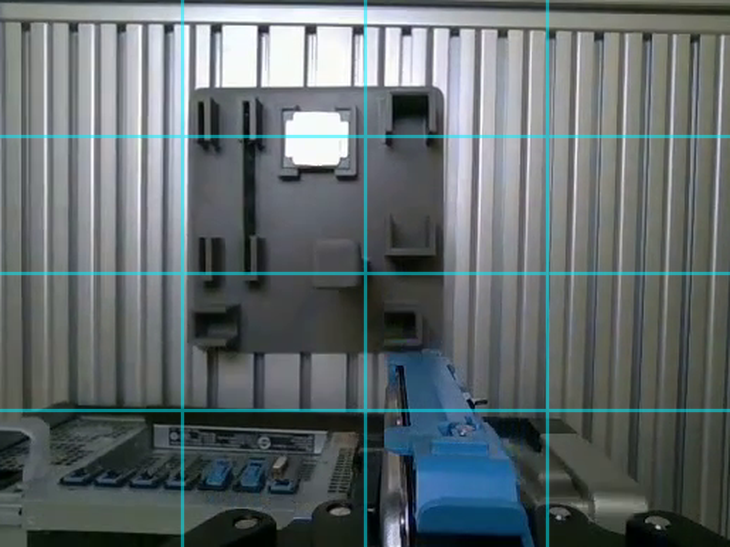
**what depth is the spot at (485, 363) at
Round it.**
18 inches

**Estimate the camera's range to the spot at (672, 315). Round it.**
18 inches

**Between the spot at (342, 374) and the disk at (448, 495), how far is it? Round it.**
15 inches

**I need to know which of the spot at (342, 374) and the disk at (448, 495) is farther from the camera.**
the spot at (342, 374)

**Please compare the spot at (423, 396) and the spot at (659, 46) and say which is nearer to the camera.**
the spot at (423, 396)

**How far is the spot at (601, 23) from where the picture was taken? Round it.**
18 inches

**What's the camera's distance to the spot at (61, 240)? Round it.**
19 inches

